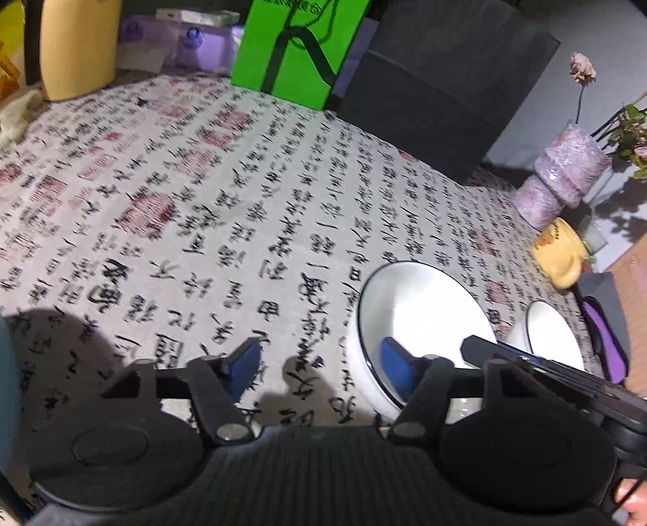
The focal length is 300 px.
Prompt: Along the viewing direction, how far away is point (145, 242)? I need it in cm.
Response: 21.2 cm.

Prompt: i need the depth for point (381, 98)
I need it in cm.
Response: 43.0 cm.

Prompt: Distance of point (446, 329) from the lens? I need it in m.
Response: 0.219 m.

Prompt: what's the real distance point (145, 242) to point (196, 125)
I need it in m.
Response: 0.201 m.

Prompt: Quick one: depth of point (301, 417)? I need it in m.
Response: 0.178 m.

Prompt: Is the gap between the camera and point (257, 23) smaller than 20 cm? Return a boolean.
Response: False

